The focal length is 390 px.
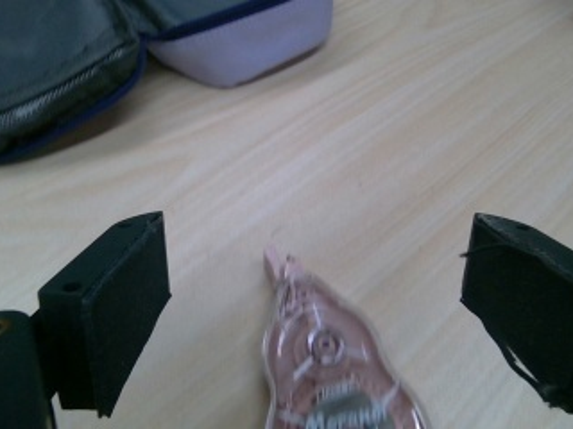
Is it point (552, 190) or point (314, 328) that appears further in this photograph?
point (552, 190)

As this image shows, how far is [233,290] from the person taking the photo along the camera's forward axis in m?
0.153

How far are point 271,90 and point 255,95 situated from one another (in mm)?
11

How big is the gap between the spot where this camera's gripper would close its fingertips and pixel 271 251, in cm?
5.3

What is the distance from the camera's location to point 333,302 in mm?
140

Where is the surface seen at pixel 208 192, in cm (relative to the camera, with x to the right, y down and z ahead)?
(-3.6, -1.0, 17.9)

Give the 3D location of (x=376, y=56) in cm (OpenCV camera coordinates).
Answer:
(5.8, -10.3, 25.2)

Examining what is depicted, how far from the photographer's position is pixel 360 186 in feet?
0.618

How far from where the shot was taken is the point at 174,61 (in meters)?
0.209

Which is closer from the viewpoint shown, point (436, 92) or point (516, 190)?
point (516, 190)

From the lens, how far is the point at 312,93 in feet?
0.739

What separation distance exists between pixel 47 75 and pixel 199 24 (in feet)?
0.250

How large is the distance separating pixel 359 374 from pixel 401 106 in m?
0.159

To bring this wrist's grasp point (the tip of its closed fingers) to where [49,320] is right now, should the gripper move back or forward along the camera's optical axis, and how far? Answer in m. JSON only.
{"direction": "back", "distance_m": 0.049}

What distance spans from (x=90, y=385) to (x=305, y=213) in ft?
0.400

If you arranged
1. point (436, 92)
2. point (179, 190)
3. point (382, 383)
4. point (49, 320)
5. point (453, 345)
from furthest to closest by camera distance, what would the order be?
point (436, 92) > point (179, 190) > point (453, 345) > point (382, 383) > point (49, 320)

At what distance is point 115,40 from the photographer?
0.598 ft

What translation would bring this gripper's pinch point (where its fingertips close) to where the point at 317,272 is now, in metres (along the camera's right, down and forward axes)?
(0.004, 0.016, 0.047)

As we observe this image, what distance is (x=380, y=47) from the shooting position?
0.257 metres

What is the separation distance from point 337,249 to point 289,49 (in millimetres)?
127

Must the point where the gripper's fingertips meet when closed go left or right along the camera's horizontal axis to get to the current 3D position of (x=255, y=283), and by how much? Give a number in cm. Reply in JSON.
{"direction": "left", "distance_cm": 2.1}

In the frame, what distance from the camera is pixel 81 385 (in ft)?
0.218

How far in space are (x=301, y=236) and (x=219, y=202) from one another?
0.133 feet

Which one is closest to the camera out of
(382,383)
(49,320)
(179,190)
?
(49,320)

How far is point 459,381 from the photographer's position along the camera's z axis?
0.141 meters

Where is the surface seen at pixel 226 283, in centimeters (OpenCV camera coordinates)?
(-2.4, 2.7, 15.5)

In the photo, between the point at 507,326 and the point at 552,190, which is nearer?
the point at 507,326
